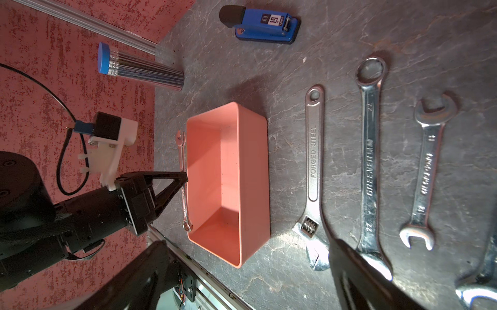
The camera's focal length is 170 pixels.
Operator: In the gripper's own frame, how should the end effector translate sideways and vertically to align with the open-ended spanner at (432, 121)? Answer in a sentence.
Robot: You'd move 19.3 cm right and 3.5 cm up.
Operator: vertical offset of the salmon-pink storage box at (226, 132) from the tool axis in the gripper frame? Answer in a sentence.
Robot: Move 5.4 cm down.
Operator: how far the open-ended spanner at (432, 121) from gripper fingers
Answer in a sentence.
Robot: It's 22.7 cm.
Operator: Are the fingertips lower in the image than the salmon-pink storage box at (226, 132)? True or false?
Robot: True.
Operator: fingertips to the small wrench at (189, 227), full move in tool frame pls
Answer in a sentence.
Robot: Go 11.2 cm left, 18.6 cm down and 18.0 cm forward.
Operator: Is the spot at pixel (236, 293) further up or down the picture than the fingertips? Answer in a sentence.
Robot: The spot at pixel (236, 293) is further down in the picture.
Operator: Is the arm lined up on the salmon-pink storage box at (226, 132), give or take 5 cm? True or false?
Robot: false
